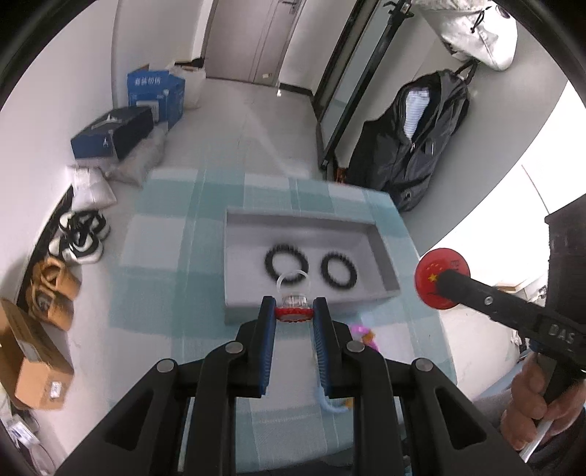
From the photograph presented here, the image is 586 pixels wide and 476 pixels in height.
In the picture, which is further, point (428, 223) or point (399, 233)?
point (428, 223)

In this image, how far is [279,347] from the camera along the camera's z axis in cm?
21.7

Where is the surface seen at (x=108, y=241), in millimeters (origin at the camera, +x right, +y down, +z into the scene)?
(-655, -28, 602)

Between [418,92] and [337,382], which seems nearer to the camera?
[337,382]

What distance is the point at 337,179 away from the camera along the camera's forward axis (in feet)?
3.237

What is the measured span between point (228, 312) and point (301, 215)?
0.412 ft

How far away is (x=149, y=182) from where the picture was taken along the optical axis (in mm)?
274

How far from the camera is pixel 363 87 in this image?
0.753 m

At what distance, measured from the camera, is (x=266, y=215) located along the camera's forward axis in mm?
229

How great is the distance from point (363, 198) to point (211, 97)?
1.721 meters

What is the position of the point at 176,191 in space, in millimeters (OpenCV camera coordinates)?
(-164, -81, 280)

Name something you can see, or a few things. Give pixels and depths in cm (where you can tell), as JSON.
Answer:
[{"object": "red-based ring", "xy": [293, 310]}, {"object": "shallow grey cardboard box", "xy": [381, 253], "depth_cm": 25.8}, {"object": "tabletop", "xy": [164, 278], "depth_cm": 21.4}]

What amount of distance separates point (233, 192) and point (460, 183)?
1.654 feet

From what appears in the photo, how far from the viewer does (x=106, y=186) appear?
2.138 ft

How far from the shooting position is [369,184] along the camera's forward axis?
1.802 ft

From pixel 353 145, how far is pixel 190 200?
0.857 m

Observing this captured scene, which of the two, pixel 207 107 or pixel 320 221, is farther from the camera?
pixel 207 107

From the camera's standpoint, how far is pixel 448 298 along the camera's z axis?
0.389 feet
